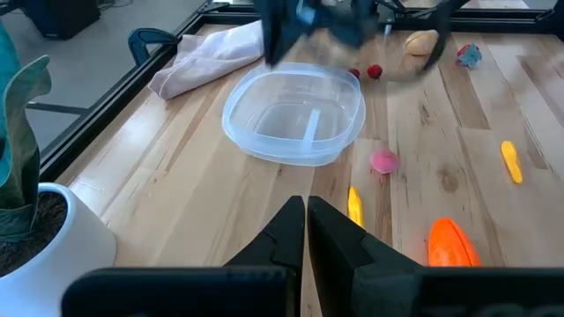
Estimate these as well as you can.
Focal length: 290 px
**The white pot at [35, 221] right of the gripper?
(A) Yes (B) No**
(B) No

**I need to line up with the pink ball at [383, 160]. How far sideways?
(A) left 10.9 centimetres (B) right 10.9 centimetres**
(B) right 10.9 centimetres

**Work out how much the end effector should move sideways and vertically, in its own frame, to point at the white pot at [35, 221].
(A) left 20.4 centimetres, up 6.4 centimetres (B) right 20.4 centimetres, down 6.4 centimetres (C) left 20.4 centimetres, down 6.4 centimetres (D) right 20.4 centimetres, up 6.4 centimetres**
(C) left 20.4 centimetres, down 6.4 centimetres

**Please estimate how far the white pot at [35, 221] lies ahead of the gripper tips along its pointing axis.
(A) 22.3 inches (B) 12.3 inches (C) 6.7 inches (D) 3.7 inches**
(D) 3.7 inches

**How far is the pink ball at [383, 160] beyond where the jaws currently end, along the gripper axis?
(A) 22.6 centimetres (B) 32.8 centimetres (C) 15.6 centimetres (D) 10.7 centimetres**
(A) 22.6 centimetres

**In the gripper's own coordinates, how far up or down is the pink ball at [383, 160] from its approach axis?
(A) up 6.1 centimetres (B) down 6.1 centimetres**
(B) down 6.1 centimetres

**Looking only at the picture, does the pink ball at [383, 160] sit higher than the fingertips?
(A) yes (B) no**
(A) yes

